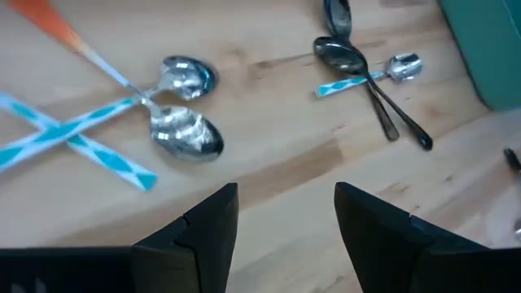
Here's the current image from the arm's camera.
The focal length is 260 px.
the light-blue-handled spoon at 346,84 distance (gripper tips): 223 millimetres
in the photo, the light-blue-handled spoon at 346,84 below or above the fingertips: above
